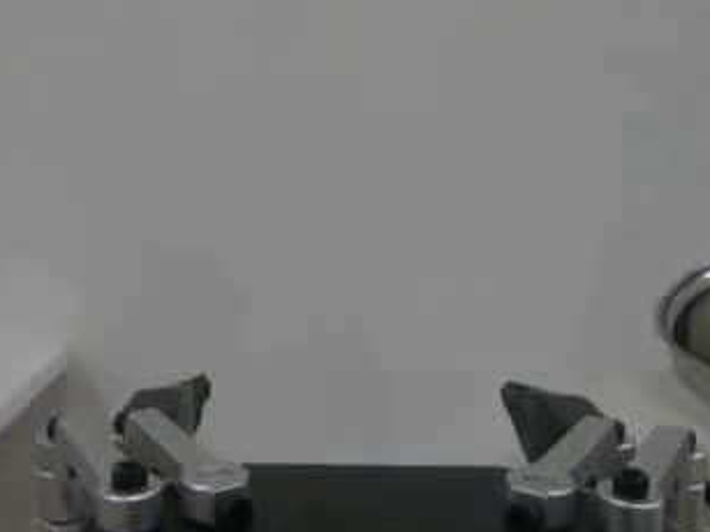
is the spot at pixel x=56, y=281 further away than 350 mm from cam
yes
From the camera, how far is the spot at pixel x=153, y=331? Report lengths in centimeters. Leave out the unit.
71.8
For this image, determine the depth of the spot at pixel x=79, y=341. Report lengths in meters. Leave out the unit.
0.721
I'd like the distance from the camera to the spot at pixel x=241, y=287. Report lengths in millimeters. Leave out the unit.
708
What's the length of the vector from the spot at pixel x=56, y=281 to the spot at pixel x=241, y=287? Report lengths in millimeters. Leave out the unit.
177
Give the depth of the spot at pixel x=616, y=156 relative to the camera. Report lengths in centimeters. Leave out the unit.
67.9
